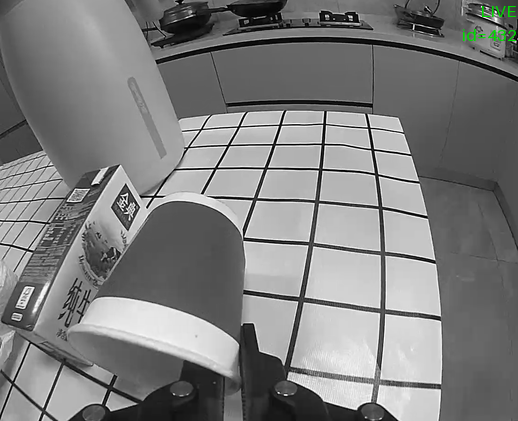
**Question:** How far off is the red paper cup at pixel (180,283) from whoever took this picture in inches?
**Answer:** About 3.5 inches

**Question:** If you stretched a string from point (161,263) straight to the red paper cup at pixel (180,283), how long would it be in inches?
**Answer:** About 0.4 inches

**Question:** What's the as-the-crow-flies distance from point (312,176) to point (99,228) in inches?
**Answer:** About 6.2 inches

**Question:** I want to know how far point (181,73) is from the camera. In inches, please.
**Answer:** About 53.6 inches

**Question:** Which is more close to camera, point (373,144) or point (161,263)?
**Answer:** Point (161,263)

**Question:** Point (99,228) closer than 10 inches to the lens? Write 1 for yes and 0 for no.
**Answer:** 1

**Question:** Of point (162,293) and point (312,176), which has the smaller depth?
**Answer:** Point (162,293)

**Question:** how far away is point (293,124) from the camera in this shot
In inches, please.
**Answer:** About 11.2 inches

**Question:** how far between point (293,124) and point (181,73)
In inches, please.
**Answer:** About 52.5 inches

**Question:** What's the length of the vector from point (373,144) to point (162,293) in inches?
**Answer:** About 9.0 inches

